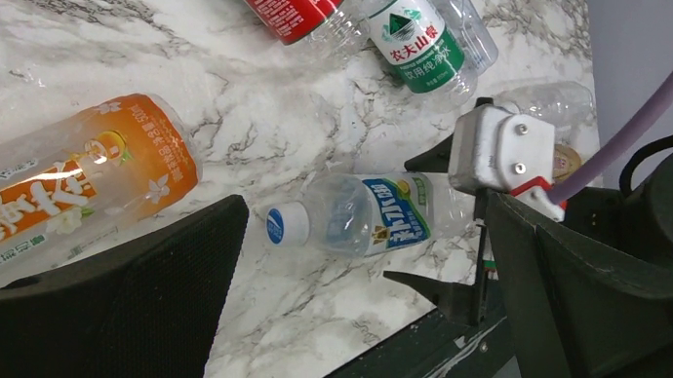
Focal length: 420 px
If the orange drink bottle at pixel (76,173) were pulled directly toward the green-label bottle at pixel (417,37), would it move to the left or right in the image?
Right.
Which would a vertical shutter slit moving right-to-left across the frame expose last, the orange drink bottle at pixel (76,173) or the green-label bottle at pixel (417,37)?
The orange drink bottle.
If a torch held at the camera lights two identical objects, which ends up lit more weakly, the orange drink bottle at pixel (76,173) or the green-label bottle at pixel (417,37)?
The green-label bottle.
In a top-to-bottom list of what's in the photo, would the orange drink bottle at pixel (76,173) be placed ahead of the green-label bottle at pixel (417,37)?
No.
